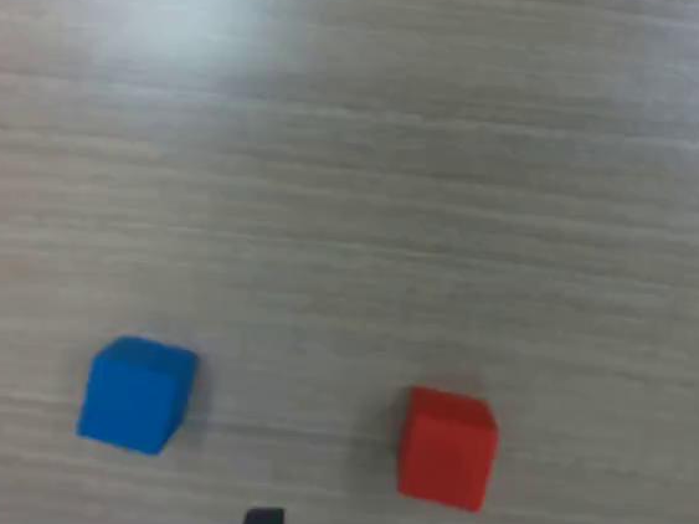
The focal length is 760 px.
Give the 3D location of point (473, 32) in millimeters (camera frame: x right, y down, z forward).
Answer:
(37, -68, 227)

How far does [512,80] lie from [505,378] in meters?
0.093

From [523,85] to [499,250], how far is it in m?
0.050

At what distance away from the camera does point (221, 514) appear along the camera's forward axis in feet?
0.839

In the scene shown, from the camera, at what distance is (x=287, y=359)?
0.246 metres

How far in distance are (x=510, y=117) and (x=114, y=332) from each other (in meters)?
0.142

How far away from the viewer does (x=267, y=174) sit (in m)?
0.236

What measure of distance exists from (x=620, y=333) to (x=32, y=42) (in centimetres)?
20.2

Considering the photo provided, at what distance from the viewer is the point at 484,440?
22.1 cm

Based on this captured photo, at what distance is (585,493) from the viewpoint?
0.819ft

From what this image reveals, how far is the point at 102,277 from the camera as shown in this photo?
24.4cm

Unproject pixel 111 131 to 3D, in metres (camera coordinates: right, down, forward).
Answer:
(-0.074, -0.041, 0.236)

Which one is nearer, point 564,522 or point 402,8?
point 402,8

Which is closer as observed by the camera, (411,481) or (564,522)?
(411,481)

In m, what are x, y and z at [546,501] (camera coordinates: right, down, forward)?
(0.065, 0.078, 0.251)

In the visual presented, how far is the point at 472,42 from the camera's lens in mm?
228

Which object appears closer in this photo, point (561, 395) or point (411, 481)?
point (411, 481)

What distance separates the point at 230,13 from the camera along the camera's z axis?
0.751 feet

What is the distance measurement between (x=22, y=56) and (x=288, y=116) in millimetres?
83

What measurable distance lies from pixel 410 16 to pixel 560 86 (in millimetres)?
50

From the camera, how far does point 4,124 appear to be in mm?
237
